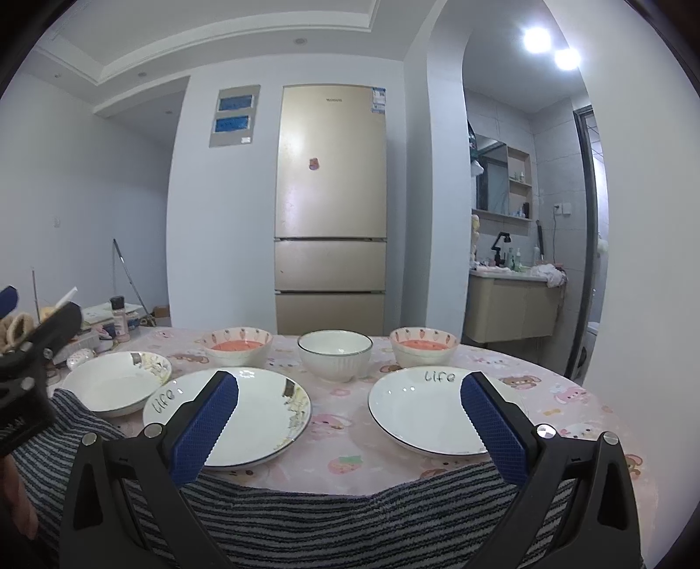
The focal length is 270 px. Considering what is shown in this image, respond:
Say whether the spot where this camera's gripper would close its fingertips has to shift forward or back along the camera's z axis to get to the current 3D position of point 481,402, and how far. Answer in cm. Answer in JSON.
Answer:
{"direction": "back", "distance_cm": 4.2}

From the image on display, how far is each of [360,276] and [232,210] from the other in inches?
39.46

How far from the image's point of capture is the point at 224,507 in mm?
138

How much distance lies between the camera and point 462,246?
1.32 m

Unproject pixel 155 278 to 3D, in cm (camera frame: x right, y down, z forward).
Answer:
(-250.7, -22.2, 281.5)

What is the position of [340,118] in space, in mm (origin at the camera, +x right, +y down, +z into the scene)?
(-44, -838, 1077)

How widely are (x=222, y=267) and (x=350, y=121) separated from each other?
120.2 centimetres

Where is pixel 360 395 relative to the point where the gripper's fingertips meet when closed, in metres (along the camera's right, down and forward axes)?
(0.014, 0.106, 0.235)

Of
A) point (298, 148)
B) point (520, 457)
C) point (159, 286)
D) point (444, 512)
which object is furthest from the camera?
point (159, 286)

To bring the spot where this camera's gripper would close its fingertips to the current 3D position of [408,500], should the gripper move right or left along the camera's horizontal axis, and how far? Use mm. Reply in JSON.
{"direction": "right", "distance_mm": 39}

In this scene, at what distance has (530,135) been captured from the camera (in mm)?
1639

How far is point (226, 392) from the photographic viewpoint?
9.4 cm

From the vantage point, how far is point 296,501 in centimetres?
15.3

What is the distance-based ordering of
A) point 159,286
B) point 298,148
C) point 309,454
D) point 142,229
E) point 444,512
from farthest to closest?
point 159,286
point 142,229
point 298,148
point 309,454
point 444,512

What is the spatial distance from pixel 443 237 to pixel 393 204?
0.52 m

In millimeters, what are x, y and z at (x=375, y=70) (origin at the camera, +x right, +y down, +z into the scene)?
(190, -1657, 1464)

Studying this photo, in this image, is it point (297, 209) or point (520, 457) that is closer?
point (520, 457)

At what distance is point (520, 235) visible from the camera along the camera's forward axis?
69.83 inches

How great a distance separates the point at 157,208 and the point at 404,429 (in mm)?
3771

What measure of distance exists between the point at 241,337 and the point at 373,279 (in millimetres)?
851

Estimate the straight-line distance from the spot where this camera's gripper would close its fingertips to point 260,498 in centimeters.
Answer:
13.9

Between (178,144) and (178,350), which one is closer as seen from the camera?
(178,350)

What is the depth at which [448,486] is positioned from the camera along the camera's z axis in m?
0.14

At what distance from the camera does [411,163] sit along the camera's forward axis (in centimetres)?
152.3

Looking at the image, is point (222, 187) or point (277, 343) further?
point (222, 187)

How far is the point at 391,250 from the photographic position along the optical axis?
1.74 meters

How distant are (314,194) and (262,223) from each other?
62.3cm
